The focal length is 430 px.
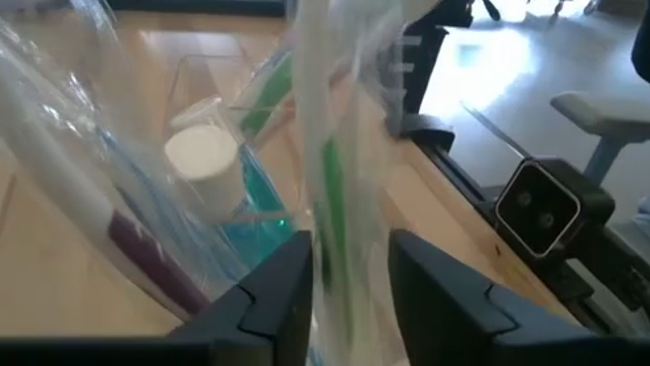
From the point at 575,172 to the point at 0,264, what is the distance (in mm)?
299

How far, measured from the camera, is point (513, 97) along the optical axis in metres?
2.659

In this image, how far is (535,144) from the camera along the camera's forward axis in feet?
7.237

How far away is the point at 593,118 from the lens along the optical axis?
630 millimetres

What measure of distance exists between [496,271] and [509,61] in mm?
3345

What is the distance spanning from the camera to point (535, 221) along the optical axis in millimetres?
244

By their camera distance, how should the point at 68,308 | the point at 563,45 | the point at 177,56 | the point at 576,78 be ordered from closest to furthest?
the point at 68,308, the point at 177,56, the point at 576,78, the point at 563,45

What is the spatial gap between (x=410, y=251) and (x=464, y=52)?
3.424 metres

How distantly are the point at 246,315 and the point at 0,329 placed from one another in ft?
0.535

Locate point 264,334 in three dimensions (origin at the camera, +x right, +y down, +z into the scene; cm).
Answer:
(-0.8, 2.0, 5.8)

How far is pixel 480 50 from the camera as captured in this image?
10.775ft

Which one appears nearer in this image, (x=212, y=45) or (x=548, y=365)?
(x=548, y=365)

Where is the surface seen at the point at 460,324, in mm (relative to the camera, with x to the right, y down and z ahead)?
(21, 22, 68)

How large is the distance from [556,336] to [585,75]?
3787 mm

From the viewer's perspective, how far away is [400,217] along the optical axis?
0.269 meters

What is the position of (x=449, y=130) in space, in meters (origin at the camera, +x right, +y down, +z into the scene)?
(0.102, -0.044, 0.352)

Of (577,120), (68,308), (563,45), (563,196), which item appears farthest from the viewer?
(563,45)

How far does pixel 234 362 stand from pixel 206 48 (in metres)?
0.437

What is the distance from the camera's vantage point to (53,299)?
18.3 centimetres

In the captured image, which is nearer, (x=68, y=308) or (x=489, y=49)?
(x=68, y=308)

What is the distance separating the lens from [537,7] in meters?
4.381

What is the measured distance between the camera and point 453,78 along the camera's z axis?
9.019ft

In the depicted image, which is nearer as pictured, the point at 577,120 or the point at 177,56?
the point at 177,56
